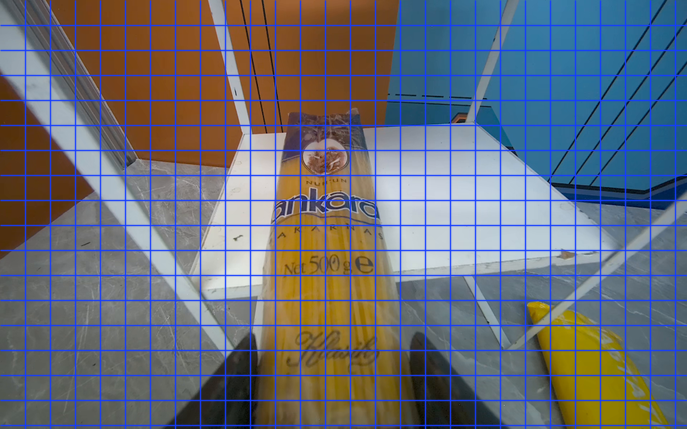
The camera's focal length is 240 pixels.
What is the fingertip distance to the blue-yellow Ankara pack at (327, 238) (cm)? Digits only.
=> 5.0
